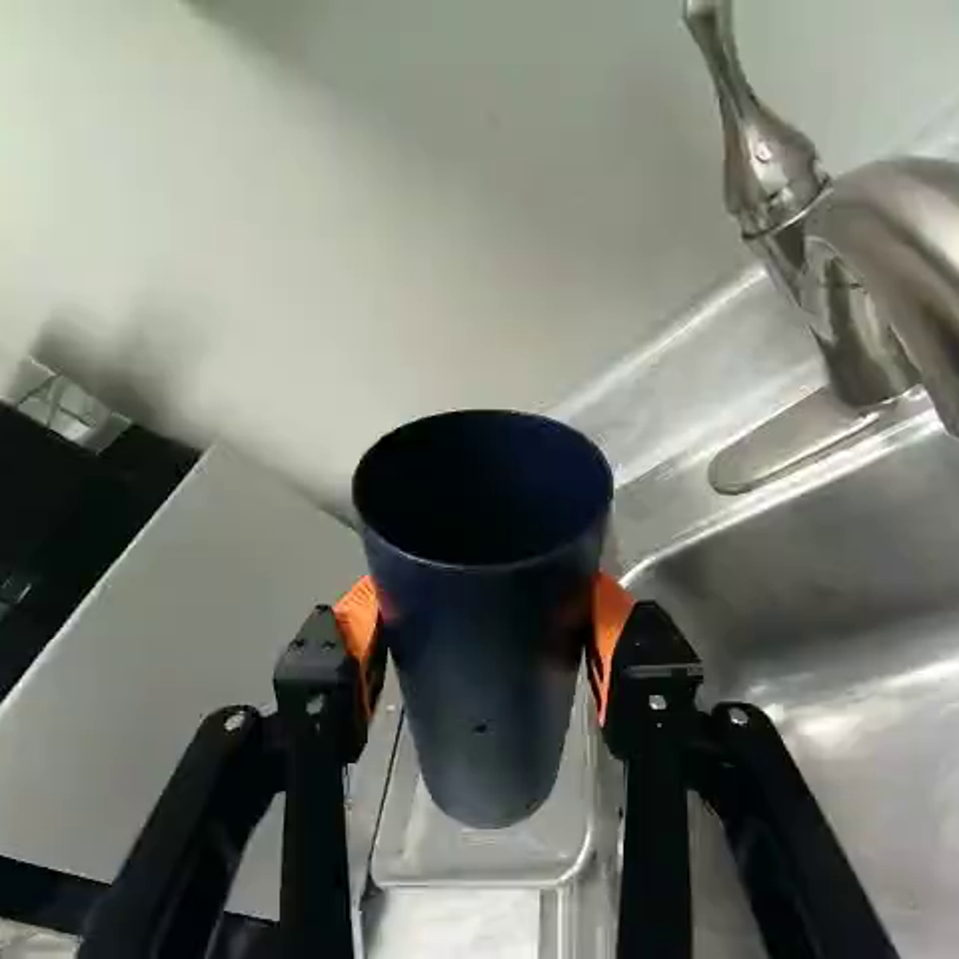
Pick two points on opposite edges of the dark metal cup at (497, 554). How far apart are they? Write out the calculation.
True span ≈ 15.5 cm
Edges: (466, 413), (550, 789)
Span in pixels = √((550 - 466)² + (789 - 413)²) = 385 px
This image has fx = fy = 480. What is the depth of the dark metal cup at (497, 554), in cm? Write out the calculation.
Distance from the camera = focal length · true span / span in pixels = 480 · 15.5 / 385 = 19.3 cm
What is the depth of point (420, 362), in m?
0.477
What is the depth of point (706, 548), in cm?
38.8
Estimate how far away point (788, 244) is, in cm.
26.4
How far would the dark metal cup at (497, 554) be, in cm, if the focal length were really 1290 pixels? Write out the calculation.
Distance from the camera = focal length · true span / span in pixels = 1290 · 15.5 / 385 = 51.9 cm
